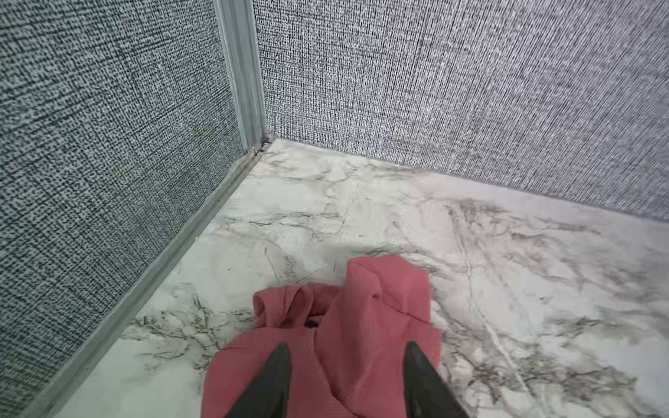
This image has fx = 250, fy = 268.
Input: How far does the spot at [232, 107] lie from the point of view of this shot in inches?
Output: 18.5 inches
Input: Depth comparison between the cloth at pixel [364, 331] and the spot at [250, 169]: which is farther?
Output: The spot at [250, 169]
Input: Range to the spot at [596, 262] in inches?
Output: 13.3 inches
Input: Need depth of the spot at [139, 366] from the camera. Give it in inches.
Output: 8.9 inches
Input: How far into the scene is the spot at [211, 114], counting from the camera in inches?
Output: 16.5 inches
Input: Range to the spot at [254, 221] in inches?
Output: 13.7 inches
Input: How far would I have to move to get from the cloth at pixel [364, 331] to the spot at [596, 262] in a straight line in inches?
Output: 15.3 inches
